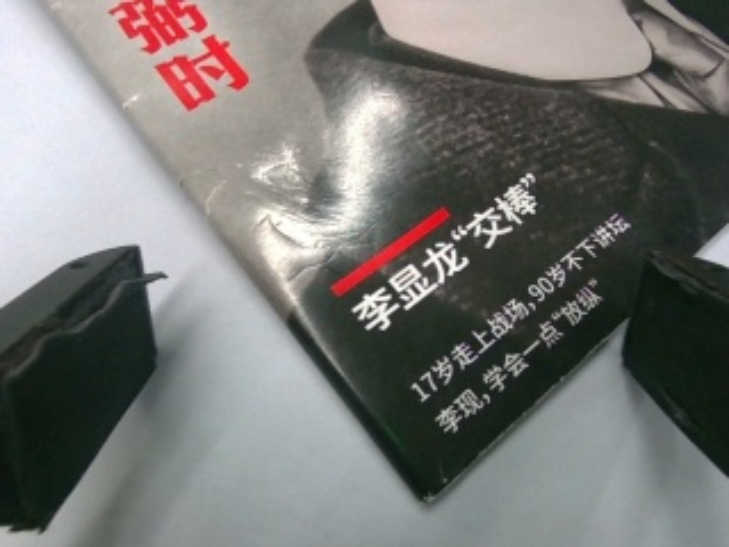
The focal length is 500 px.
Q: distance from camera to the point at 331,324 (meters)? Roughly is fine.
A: 0.10 m
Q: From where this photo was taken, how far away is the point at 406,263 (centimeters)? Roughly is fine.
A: 11 cm
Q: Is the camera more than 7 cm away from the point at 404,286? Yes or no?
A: yes
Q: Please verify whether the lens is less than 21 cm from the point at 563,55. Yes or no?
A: yes
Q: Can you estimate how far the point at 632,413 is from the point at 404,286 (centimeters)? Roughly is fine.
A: 5 cm
